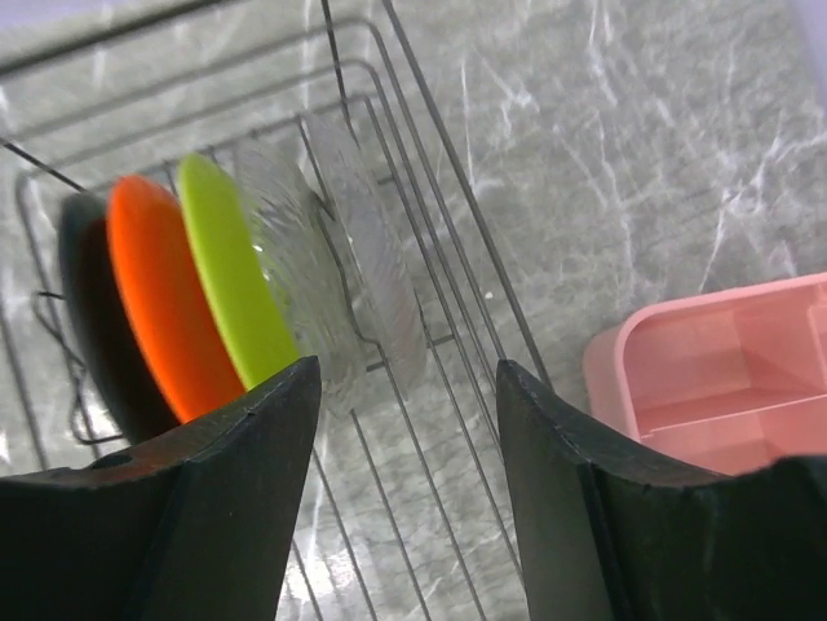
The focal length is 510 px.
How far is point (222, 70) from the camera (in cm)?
35.6
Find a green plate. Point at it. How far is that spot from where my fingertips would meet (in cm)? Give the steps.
Where the fingertips would meet: at (405, 371), depth ≈ 14.9 cm
Green plate: at (260, 343), depth ≈ 20.0 cm
Ahead = object depth − fingertip depth = 20.0 − 14.9 = 5.1 cm
Right of the fingertips ≈ -5.9 cm
Down from the fingertips ≈ -0.4 cm
Straight-line distance = √(ahead² + right² + down²) = √(5.1² + (-5.9)² + (-0.4)²) = 7.8 cm
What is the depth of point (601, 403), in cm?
30.4
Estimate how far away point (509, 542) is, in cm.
32.4
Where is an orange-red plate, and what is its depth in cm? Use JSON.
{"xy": [159, 285], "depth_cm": 19.6}
